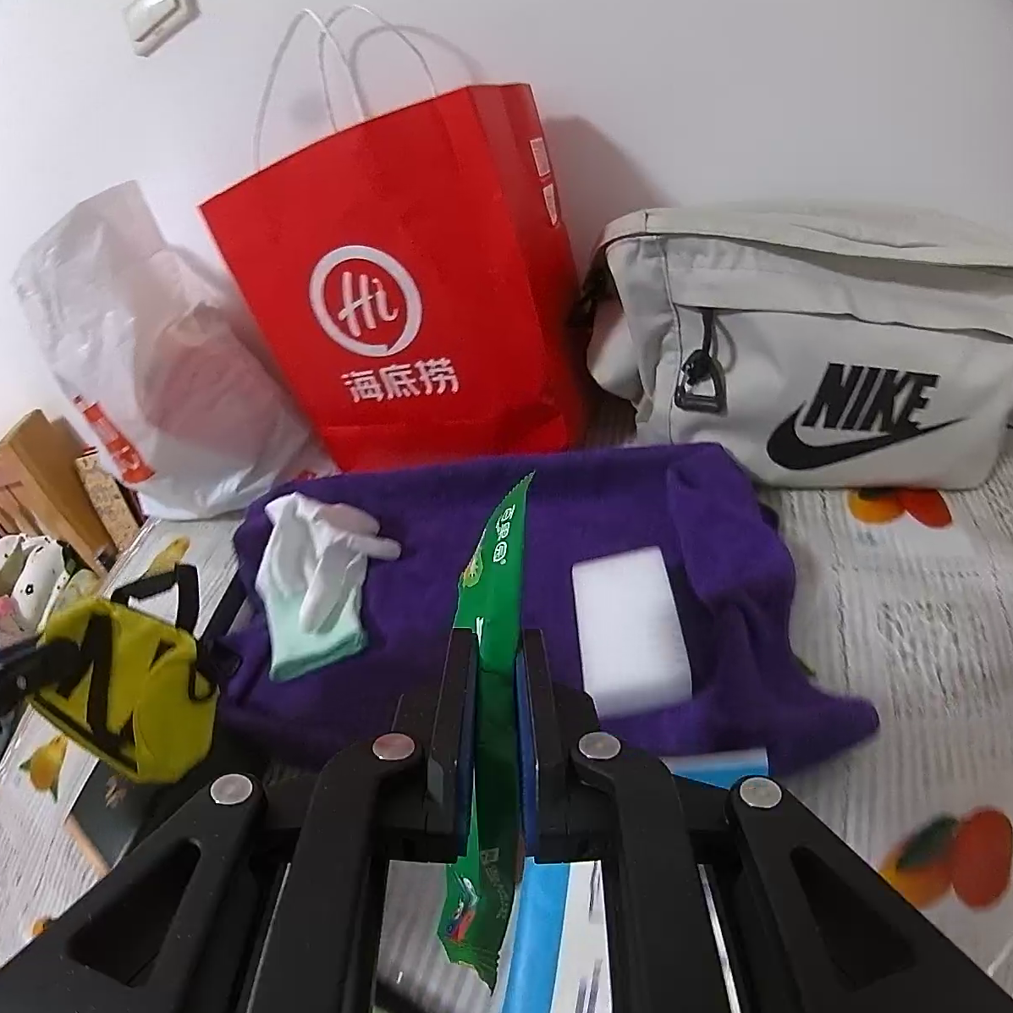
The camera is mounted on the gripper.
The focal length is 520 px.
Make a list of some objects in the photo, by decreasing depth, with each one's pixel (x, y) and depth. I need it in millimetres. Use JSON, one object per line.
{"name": "white plastic bag", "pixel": [180, 410], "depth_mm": 371}
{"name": "white glove", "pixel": [318, 553], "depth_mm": 339}
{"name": "red paper bag", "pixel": [408, 273], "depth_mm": 304}
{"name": "purple towel", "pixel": [731, 575], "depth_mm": 243}
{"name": "white sponge", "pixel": [634, 656], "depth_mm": 229}

